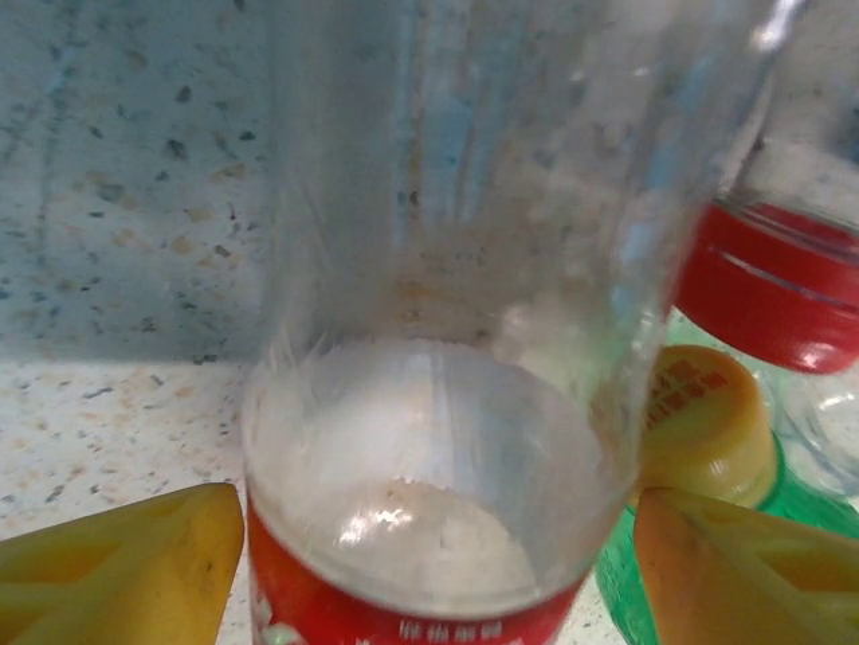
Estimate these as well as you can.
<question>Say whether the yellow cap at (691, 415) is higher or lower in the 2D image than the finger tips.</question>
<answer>Higher</answer>
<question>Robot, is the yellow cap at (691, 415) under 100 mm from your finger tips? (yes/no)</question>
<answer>Yes</answer>
